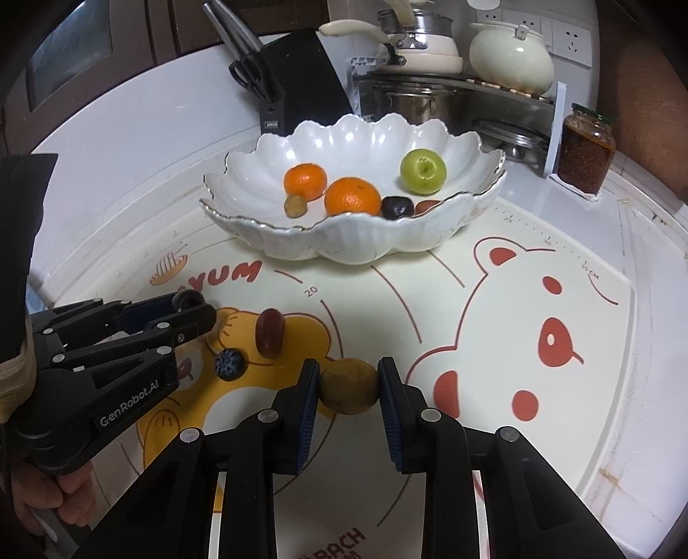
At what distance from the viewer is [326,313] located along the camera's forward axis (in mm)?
182

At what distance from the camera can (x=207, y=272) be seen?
22.7 centimetres

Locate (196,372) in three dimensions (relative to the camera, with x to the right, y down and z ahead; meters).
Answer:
(-0.106, 0.054, 0.159)

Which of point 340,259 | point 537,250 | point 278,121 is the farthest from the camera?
point 278,121

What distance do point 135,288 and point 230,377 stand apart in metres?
0.20

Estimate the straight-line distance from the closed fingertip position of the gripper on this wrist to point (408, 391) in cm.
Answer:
4.4

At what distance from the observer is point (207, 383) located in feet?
0.50

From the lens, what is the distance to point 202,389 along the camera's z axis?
150 mm

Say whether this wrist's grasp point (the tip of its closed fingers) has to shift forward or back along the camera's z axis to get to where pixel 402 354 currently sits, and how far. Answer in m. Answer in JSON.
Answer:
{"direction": "forward", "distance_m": 0.026}

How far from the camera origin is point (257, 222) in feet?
0.46

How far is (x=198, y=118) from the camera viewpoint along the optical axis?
1.062 ft

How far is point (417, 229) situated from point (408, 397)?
97mm

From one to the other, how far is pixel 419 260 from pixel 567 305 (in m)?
0.13

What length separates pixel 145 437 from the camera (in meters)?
0.12

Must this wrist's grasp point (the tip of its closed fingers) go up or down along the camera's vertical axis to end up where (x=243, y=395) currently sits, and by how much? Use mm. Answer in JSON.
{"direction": "down", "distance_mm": 25}

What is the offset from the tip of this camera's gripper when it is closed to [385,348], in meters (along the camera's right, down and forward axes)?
(0.022, -0.004, 0.030)

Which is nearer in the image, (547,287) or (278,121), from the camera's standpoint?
(547,287)

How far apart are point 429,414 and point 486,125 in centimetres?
46.7

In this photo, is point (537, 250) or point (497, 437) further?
point (537, 250)

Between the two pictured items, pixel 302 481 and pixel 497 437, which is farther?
pixel 302 481

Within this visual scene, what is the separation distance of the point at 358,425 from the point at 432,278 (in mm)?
119

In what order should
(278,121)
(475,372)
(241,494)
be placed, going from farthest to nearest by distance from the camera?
(278,121), (475,372), (241,494)

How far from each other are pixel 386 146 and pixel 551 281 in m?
0.26

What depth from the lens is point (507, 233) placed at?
0.732 feet

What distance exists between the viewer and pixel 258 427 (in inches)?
2.73

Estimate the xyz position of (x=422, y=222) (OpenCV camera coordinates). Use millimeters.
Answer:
(42, -41, 141)

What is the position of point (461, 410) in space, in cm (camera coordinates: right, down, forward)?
(6.3, 6.3, 12.7)
